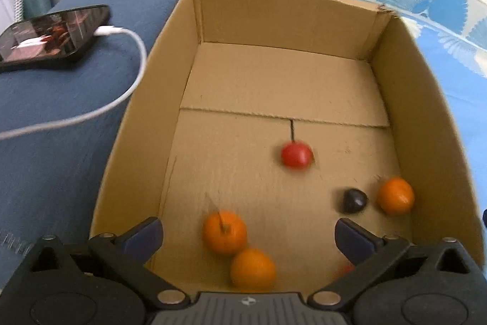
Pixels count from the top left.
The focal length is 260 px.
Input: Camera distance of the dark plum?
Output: 24.4 cm.
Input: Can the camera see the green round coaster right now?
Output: No.
